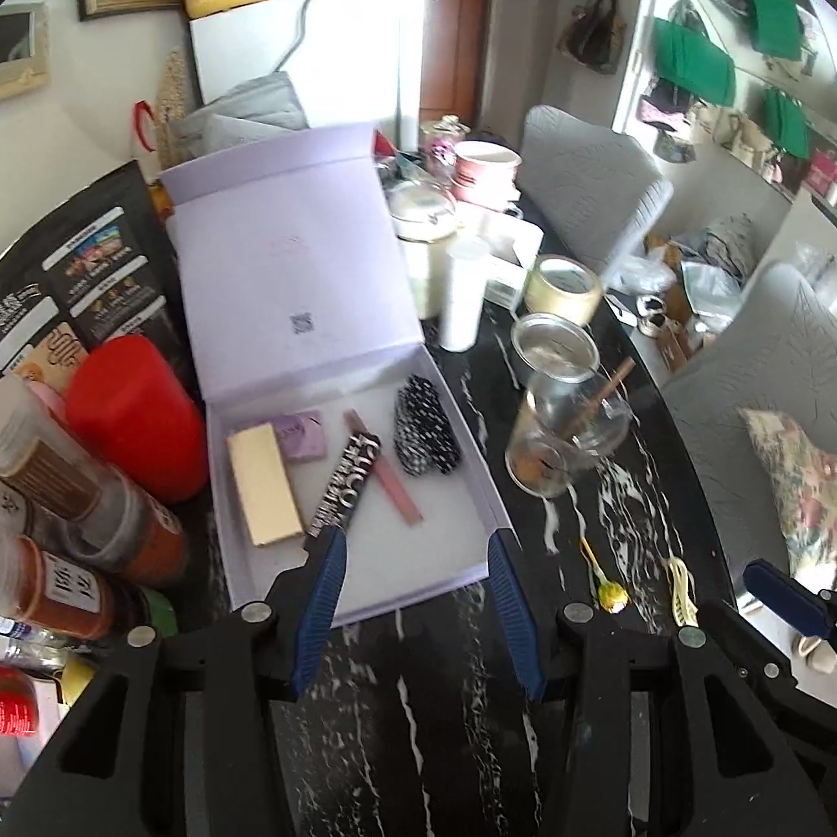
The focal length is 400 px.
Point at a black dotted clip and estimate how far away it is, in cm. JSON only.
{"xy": [425, 433], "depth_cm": 36.0}
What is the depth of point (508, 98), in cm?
232.9
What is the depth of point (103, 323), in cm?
27.7
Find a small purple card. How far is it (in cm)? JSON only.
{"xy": [305, 436], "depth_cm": 37.5}
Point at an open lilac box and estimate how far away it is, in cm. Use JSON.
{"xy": [483, 494], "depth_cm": 33.5}
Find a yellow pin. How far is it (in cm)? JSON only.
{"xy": [609, 591], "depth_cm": 30.0}
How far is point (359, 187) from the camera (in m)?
0.36
